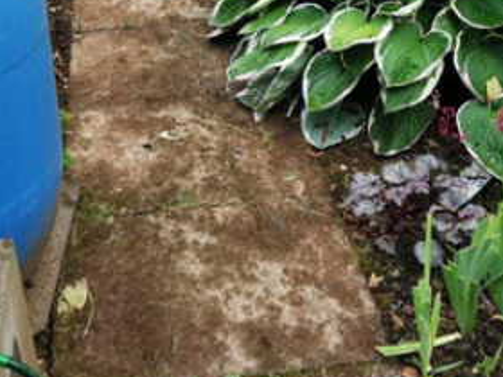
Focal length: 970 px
Let me know how far beyond the concrete paving slab at pixel (209, 297) the hosta plant at pixel (441, 6) sits along the viewing direction.
A. 4 feet
B. 2 feet
C. 1 foot
D. 8 feet
C.
Say which is more distant from the camera: pixel (139, 350) or pixel (173, 189).
A. pixel (173, 189)
B. pixel (139, 350)
A.
Depth to pixel (194, 288), please.
A. 6 feet
B. 3 feet
A.
